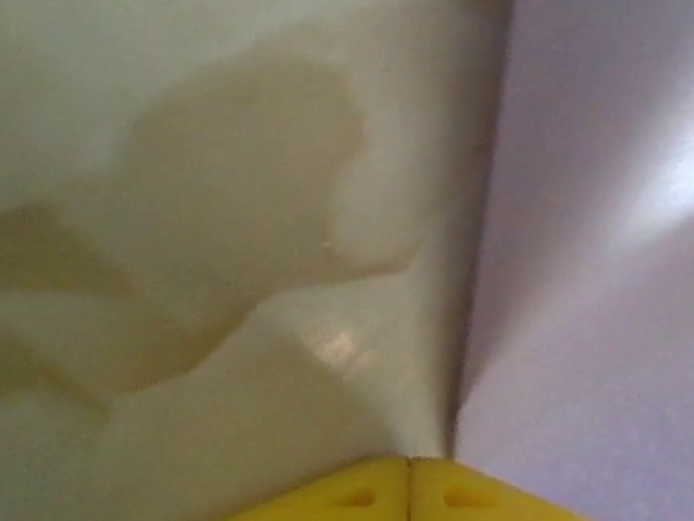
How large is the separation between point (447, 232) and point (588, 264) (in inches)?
1.10

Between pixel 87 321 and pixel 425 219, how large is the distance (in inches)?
1.51

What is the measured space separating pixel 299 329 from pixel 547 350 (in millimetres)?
41

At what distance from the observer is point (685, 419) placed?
0.432ft

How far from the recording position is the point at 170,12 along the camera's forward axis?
66mm

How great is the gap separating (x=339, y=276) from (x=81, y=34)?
0.116 feet

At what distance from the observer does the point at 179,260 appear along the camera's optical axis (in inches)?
2.86

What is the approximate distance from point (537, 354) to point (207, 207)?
0.178 ft

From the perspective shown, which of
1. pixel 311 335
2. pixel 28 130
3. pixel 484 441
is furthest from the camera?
pixel 484 441

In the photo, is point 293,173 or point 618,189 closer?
point 293,173

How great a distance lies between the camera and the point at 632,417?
4.85 inches

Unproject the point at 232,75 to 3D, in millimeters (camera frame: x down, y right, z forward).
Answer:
(-17, -10, 71)

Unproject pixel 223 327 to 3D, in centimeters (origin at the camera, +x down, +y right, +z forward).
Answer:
(0.6, -1.2, 7.7)

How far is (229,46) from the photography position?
70mm

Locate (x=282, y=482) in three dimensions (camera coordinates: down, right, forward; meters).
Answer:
(0.024, -0.007, 0.086)

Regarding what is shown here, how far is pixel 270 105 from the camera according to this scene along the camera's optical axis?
74 millimetres

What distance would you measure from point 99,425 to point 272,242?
0.023 meters

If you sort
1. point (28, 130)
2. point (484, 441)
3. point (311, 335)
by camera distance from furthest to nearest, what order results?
point (484, 441) > point (311, 335) > point (28, 130)

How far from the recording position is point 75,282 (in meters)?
0.068

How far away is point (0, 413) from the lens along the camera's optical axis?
67 mm

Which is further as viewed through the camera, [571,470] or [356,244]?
[571,470]

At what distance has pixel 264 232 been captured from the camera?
0.252 feet
